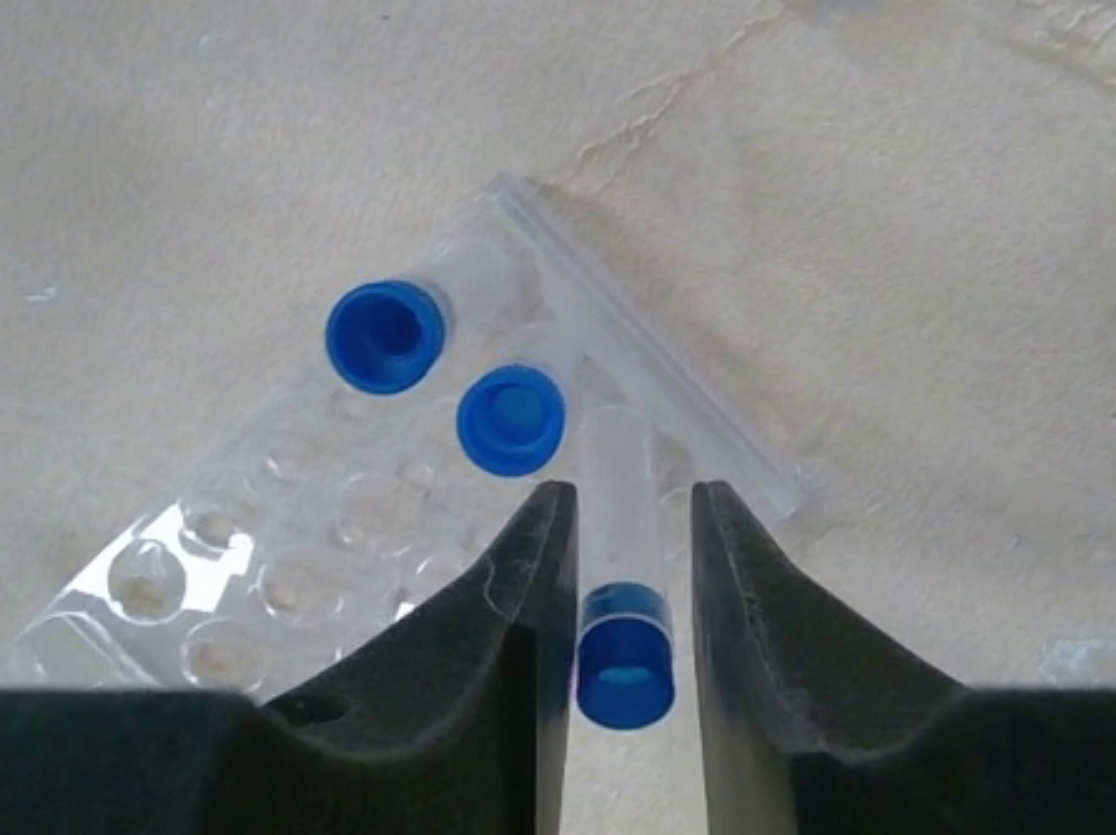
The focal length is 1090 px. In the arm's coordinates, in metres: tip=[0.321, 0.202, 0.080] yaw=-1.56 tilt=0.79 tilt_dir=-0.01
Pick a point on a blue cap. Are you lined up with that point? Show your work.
Blue cap: at (384, 334)
Spot straight below the gripper: (630, 431)
Error right in the image ≈ -0.029 m
Error up in the image ≈ 0.023 m
Image right, in the arm's axes = (cos(yaw), sin(yaw)) = (cos(-1.56), sin(-1.56)) = (0.011, -1.000)
Image up, in the arm's axes = (-sin(yaw), cos(yaw)) = (1.000, 0.011)
Move = error right × image right + error up × image up = -0.029 × (0.011, -1.000) + 0.023 × (1.000, 0.011) = (0.023, 0.029) m
New position = tip + move = (0.321, 0.202) + (0.023, 0.029) = (0.344, 0.231) m
Distance to move = √(0.023² + 0.029²) = 0.037 m
Lined up (within 0.02 m)? 0.037 ≥ 0.02, so no
